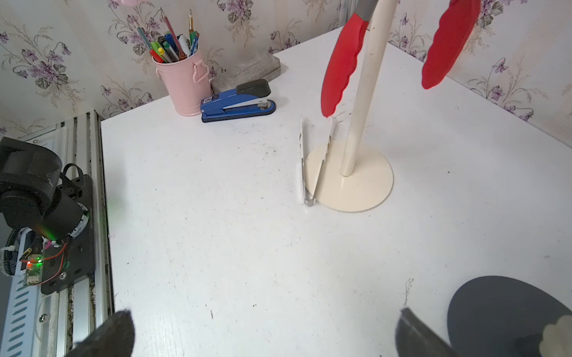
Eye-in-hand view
Query: I need the actual distance from point [12, 231] to the pink pen cup at [185, 80], not the on-screen one.
Result: About 38.1 centimeters.
Query: Estimate the distance from the camera to point [506, 90].
Result: About 54.4 centimeters.
Query: How far into the scene is the pink pen cup at [185, 80], counting from the camera?
Result: About 49.1 centimeters.
Query: How far does point [448, 219] lie from the point of view of this shot?
Result: About 38.7 centimeters.
Query: the depth at point [17, 296]?
Result: About 33.4 centimeters.
Query: If I drew a straight line from point [17, 296] to point [296, 342], how long would it be?
Result: About 39.6 centimeters.
Query: how far between point [506, 90] and point [238, 88]
Result: About 51.2 centimeters.
